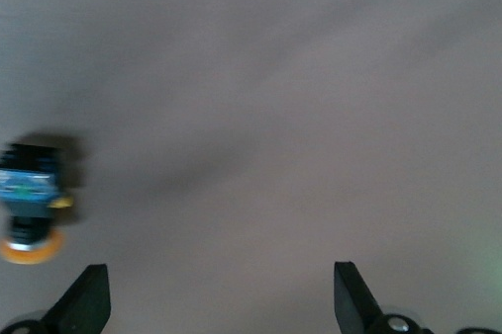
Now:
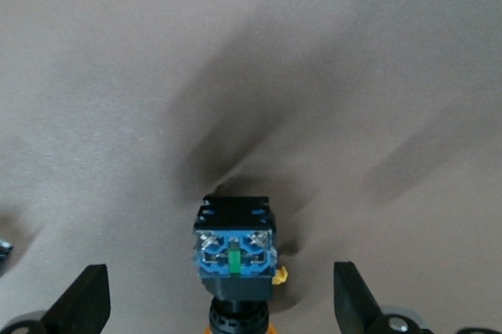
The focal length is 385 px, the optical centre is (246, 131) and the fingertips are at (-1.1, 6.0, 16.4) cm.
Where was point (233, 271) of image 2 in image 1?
[22, 198]
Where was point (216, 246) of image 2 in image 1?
[10, 181]
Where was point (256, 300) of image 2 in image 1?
[40, 217]
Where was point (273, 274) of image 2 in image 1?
[52, 201]
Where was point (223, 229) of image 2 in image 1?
[13, 170]
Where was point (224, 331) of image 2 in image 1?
[16, 235]
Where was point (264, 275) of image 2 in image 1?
[45, 202]
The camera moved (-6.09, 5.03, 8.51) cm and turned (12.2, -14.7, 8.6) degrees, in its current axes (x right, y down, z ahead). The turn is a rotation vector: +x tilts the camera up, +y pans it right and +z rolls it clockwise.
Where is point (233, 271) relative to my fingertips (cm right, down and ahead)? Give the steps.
Same point in image 1: (22, 198)
Lens distortion: small
Without the rotation = (22, 198) rotated by (-12.2, 14.7, -8.6) degrees = (147, 300)
Shift in x = 147 - 233 = -86 px
Pixels from centre = 147 - 246 = -99 px
Depth = (focal length * move right - pixels from centre * move ahead) / shift = (385 * (-6.09) - (-99) * 8.51) / (-86) = (-2344.65 - (-842.49)) / (-86) = -1502.16 / (-86) = 17.5 cm
Right of the camera = (x - centre x) * depth / focal length = (233 - 246) * 17.5 / 385 = -0.6 cm
Down from the camera = (y - centre y) * depth / focal length = (271 - 131) * 17.5 / 385 = 6.4 cm
Offset = (right, down, depth) - fingertips = (-0.6, 6.4, 17.5) - (-1.1, 6.0, 16.4) = (0.5, 0.4, 1.1) cm
Would the fingertips close on that exact spot? maybe
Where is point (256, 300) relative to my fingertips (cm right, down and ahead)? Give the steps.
Same point in image 1: (40, 217)
Lens distortion: small
Without the rotation = (40, 217) rotated by (-12.2, 14.7, -8.6) degrees = (164, 319)
Shift in x = 164 - 256 = -92 px
Pixels from centre = 164 - 246 = -82 px
Depth = (focal length * move right - pixels from centre * move ahead) / shift = (385 * (-6.09) - (-82) * 8.51) / (-92) = (-2344.65 - (-697.82)) / (-92) = -1646.83 / (-92) = 17.9 cm
Right of the camera = (x - centre x) * depth / focal length = (256 - 246) * 17.9 / 385 = 0.5 cm
Down from the camera = (y - centre y) * depth / focal length = (300 - 131) * 17.9 / 385 = 7.9 cm
Offset = (right, down, depth) - fingertips = (0.5, 7.9, 17.9) - (-1.1, 6.0, 16.4) = (1.6, 1.9, 1.5) cm
Would the fingertips close on that exact spot? no
